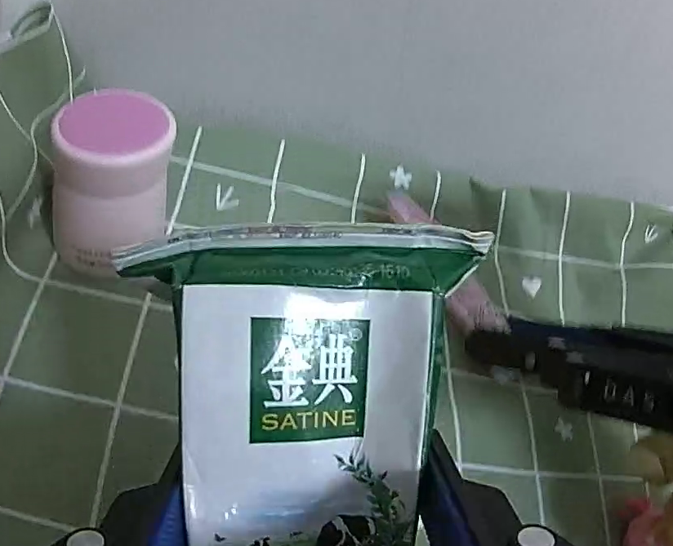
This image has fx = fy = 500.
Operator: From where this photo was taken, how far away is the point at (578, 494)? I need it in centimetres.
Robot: 21.8 centimeters
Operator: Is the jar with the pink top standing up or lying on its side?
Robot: Standing upright
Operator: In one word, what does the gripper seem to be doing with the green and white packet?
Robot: Grasping
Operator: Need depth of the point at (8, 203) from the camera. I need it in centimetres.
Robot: 16.1 centimeters
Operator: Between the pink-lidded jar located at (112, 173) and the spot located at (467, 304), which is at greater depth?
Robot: the spot located at (467, 304)
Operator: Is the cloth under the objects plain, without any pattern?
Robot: No, it's patterned
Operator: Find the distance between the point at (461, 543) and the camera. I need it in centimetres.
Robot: 7.6 centimeters
